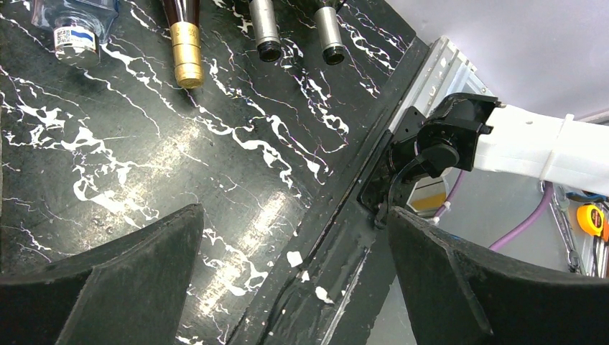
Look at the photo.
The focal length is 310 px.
> If one sentence says the wine bottle seen at column 191, row 53 is not left of centre and another says the wine bottle seen at column 191, row 53 is not right of centre, which sentence is wrong, the first or the second?
the first
> One person says the blue-lettered bottle seen at column 79, row 19 is left of the gold cap seen at column 184, row 30 in the camera view; another says right. Which word did the mistaken person use: left or right?
right
> If a strip of tape covers one side edge of the picture far enough to hide the wine bottle seen at column 191, row 53 but not the blue-lettered bottle seen at column 79, row 19, which edge is it on: left or right?
right
> If a spotlight crossed the photo starting at the right edge, would it light the gold cap seen at column 184, row 30 after or before lighting the centre?
after
